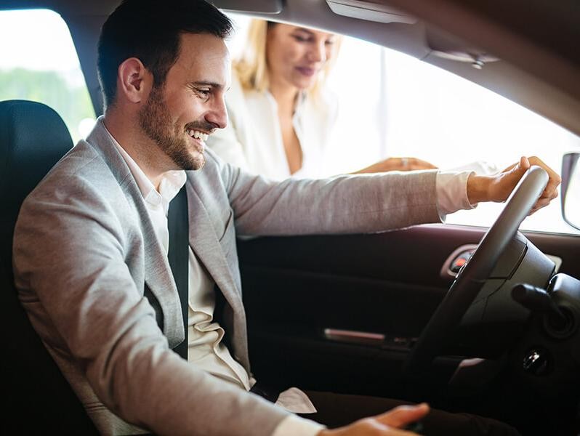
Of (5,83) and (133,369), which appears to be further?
(5,83)

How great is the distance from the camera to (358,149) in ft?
9.20

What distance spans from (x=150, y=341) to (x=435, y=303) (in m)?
0.93

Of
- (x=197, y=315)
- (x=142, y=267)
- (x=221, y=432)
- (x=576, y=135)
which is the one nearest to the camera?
(x=221, y=432)

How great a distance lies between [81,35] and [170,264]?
0.59m

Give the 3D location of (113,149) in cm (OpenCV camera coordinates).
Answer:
(-32, -13, 132)

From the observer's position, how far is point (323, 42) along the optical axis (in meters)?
2.43

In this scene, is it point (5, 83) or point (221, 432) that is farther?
point (5, 83)

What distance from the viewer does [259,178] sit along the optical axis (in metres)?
1.71

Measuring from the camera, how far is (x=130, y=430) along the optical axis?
1243mm

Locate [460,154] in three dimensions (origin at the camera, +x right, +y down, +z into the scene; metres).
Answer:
(0.62, -0.23, 2.61)

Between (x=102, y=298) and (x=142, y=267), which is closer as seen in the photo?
(x=102, y=298)

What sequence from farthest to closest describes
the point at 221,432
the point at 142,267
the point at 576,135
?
the point at 142,267 → the point at 576,135 → the point at 221,432

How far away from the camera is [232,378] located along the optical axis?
1451mm

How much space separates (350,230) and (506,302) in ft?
1.55

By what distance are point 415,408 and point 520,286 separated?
390 millimetres

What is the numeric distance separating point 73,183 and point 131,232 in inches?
5.1

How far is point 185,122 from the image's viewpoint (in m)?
1.37

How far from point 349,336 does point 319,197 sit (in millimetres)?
370

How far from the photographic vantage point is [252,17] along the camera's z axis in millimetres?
1513

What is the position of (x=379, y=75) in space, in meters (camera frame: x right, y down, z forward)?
(0.37, -0.59, 2.95)

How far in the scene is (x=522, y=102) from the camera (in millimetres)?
1117

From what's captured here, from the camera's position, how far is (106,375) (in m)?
0.98
